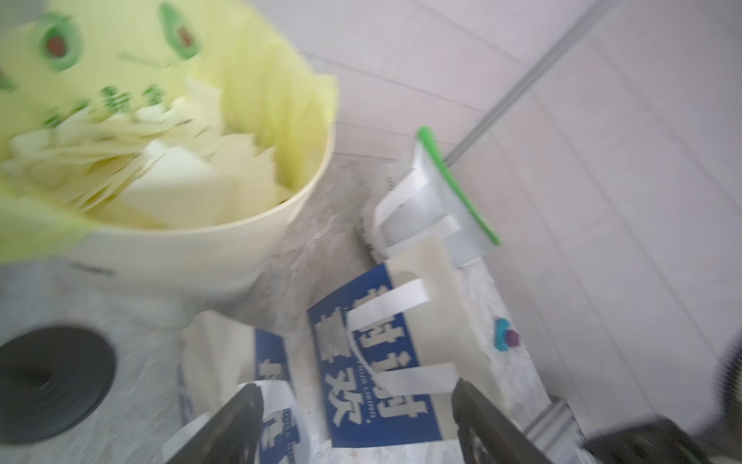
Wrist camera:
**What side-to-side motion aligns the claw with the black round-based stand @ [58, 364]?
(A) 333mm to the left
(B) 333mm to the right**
(A)

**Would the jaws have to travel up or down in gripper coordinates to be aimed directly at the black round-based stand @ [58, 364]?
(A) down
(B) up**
(A)

